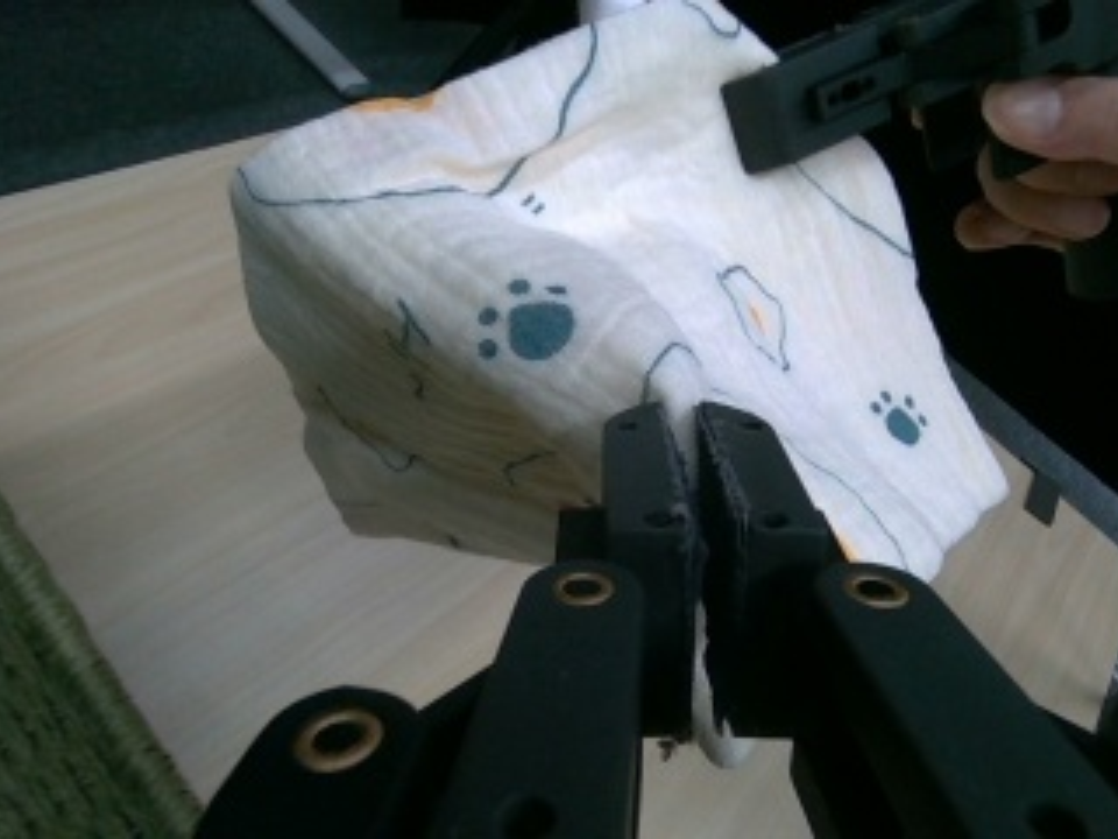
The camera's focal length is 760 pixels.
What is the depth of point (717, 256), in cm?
18.0
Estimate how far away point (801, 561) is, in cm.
7.6
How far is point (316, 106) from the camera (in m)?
1.536
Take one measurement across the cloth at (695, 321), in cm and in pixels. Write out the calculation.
Physical size ≈ 16.4 cm
Endpoints: (311, 459), (906, 246)
Apparent size = √((906 − 311)² + (459 − 246)²) = 632 px
